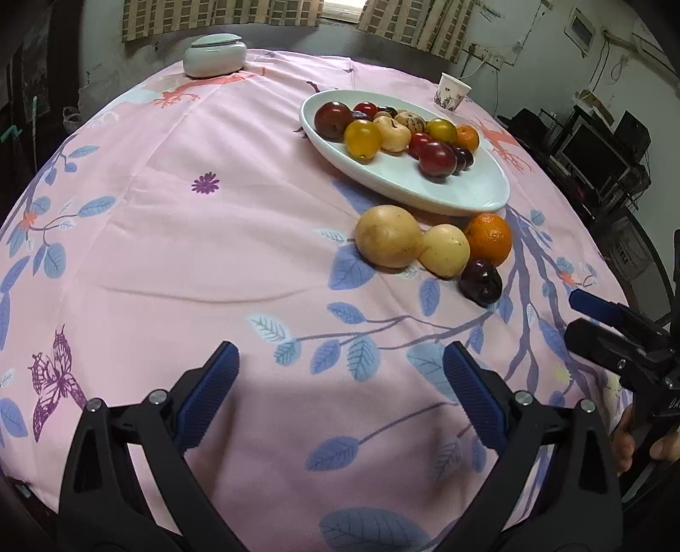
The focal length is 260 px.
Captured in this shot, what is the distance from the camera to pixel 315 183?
212 millimetres

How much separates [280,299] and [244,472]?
96mm

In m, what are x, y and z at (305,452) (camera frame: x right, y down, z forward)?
(-0.016, 0.085, 0.098)

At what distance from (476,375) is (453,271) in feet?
0.335

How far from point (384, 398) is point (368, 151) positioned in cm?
20.7

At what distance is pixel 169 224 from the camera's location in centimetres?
15.7

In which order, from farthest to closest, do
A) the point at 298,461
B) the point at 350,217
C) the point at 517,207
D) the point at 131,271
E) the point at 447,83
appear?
the point at 447,83, the point at 517,207, the point at 350,217, the point at 131,271, the point at 298,461

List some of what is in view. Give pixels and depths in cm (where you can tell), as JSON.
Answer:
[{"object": "white lidded bowl", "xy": [215, 55]}, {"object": "paper cup", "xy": [453, 91], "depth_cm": 41.6}, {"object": "white plate", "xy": [468, 193], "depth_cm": 25.7}, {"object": "dark plum", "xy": [481, 283], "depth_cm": 16.2}]

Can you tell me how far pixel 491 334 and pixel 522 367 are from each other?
38mm

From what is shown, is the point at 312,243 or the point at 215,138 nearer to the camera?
the point at 312,243

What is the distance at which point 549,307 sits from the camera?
0.197m

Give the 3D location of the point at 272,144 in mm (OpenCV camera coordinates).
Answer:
(-69, -127, 238)

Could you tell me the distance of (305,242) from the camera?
0.173m

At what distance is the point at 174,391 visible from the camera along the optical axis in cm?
6.9

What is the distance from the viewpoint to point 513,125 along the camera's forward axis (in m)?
0.974

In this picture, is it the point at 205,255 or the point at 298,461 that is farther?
the point at 205,255

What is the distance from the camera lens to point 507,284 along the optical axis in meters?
0.198

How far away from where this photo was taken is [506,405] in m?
0.063
